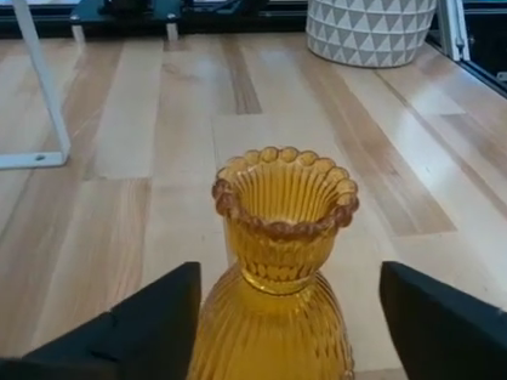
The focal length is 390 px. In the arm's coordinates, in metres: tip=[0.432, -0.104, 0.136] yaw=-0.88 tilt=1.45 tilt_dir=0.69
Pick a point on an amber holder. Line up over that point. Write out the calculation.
Amber holder: at (279, 283)
Spot straight below the gripper: (293, 283)
Offset right in the picture ≈ -0.004 m
Offset up in the picture ≈ 0.002 m
Picture right, in the arm's axes = (cos(yaw), sin(yaw)) = (cos(-0.88), sin(-0.88)) = (0.637, -0.771)
Picture up, in the arm's axes = (-sin(yaw), cos(yaw)) = (0.771, 0.637)
Move = offset right * picture right + offset up * picture up = -0.004 * (0.637, -0.771) + 0.002 * (0.771, 0.637) = (-0.001, 0.004) m
Target = tip + move = (0.432, -0.104) + (-0.001, 0.004) = (0.431, -0.100) m
Length of the move = sqrt((-0.001)^2 + 0.004^2) = 0.004 m
Lined up before the move (within 0.02 m)? 0.004 < 0.02, so yes
